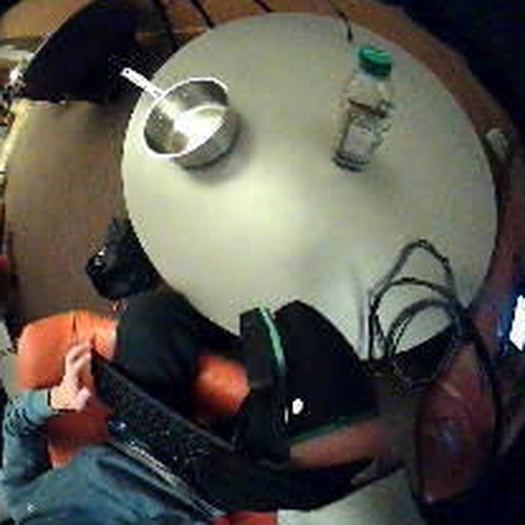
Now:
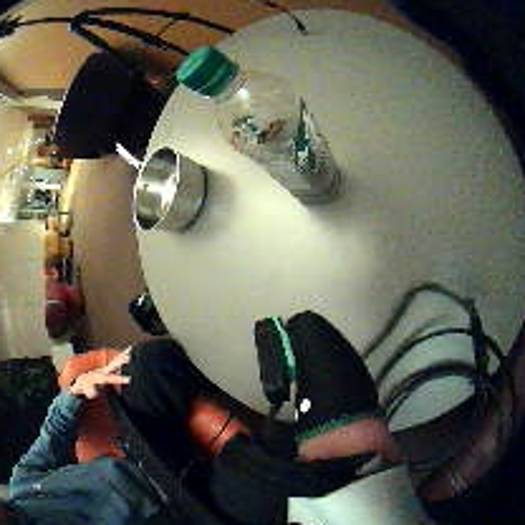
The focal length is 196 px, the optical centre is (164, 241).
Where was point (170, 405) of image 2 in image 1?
[184, 365]
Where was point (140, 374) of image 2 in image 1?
[151, 336]
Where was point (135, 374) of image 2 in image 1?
[143, 336]
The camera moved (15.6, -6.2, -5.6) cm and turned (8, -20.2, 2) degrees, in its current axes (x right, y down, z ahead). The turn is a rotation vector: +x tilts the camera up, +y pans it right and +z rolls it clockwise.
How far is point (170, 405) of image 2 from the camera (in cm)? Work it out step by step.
Same point in image 1: (184, 365)
Lens distortion: too large to triangulate
Depth by eye: about 33.5 cm
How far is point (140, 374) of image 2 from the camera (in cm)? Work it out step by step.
Same point in image 1: (151, 336)
Lens distortion: too large to triangulate
Depth by eye: about 37.1 cm
